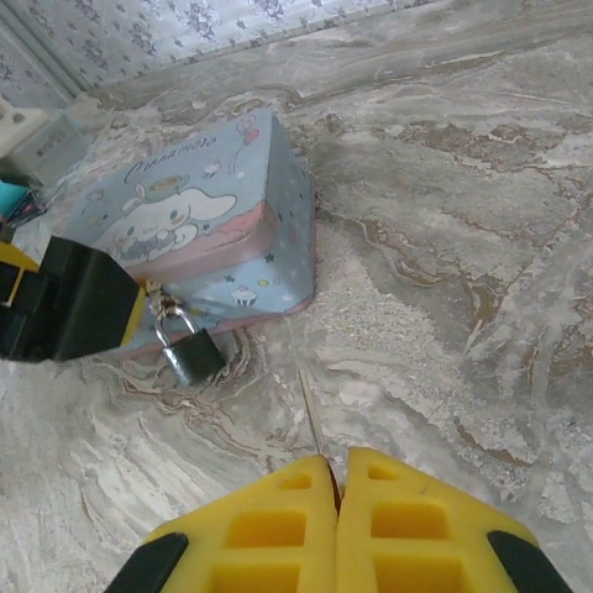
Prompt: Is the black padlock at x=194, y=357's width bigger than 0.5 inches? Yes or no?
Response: yes

